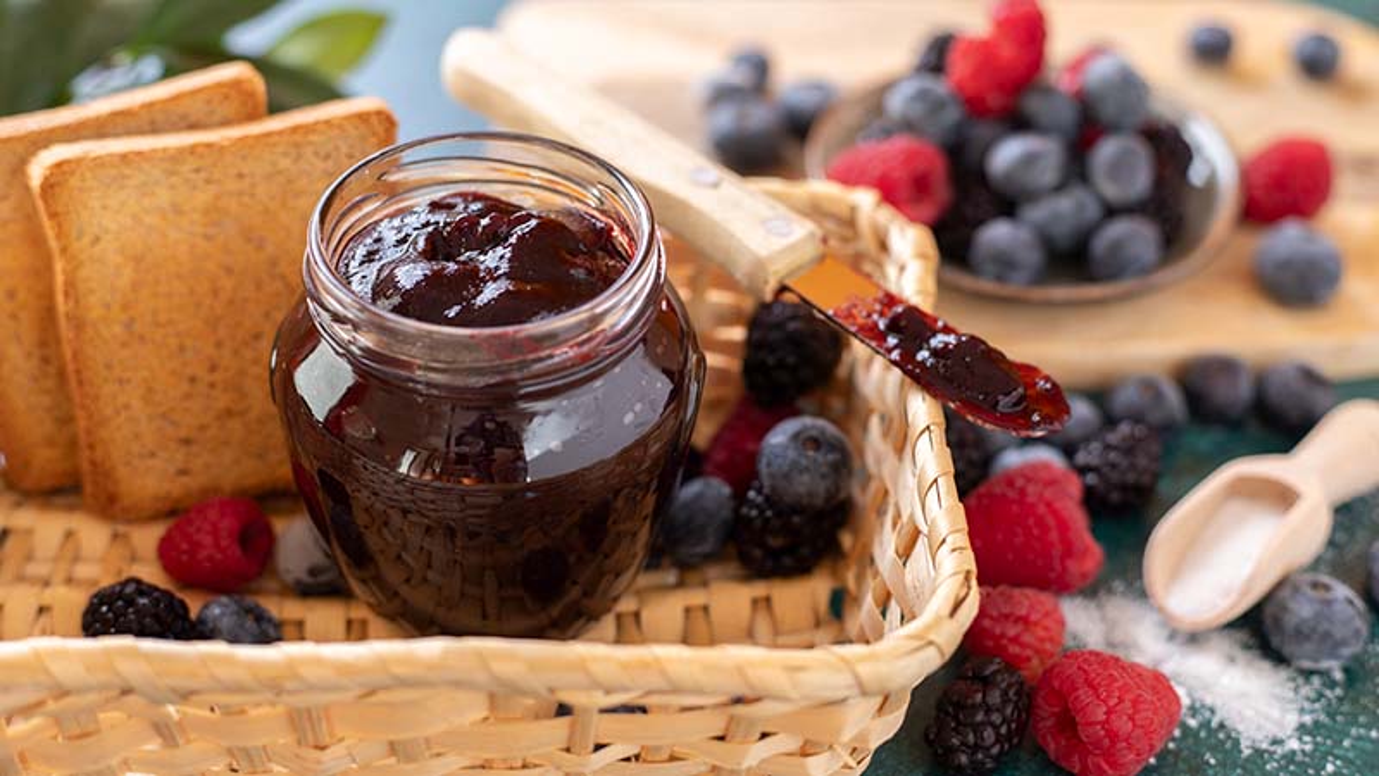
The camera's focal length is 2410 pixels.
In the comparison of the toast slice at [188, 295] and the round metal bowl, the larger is the round metal bowl.
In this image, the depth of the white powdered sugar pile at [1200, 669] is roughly 47.4 centimeters.
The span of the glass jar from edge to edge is 7.3 centimeters.
